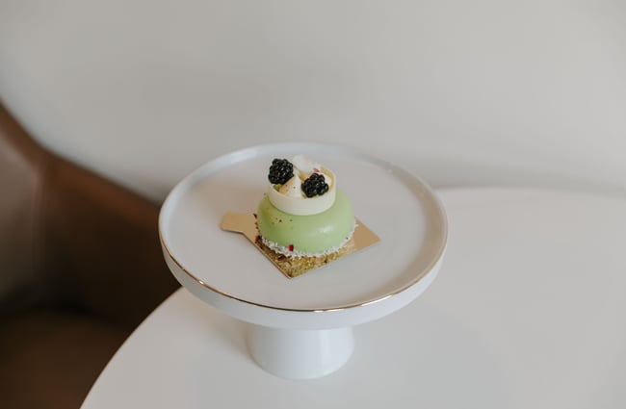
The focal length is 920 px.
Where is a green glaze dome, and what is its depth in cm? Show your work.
Location: (307, 227)
Edges: (259, 229), (353, 225)
Apparent size = √((353 − 259)² + (229 − 225)²) = 94 px
True size ≈ 7.4 cm
Depth = focal length × true size / apparent size = 920 × 7.4 / 94 = 72.4 cm
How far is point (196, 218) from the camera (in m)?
0.759
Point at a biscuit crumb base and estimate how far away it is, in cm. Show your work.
Location: (302, 262)
Edges: (271, 260), (352, 250)
Apparent size = √((352 − 271)² + (260 − 250)²) = 82 px
True size ≈ 6.4 cm
Depth = focal length × true size / apparent size = 920 × 6.4 / 82 = 71.8 cm
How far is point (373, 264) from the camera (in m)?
0.713
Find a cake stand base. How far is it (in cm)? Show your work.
Location: (300, 350)
Edges: (248, 349), (352, 351)
Apparent size = √((352 − 248)² + (351 − 349)²) = 104 px
True size ≈ 8.6 cm
Depth = focal length × true size / apparent size = 920 × 8.6 / 104 = 76.1 cm
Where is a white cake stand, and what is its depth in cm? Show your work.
Location: (321, 293)
Edges: (165, 250), (442, 259)
Apparent size = √((442 − 165)² + (259 − 250)²) = 277 px
True size ≈ 22.3 cm
Depth = focal length × true size / apparent size = 920 × 22.3 / 277 = 74.1 cm
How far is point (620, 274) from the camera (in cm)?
85.0
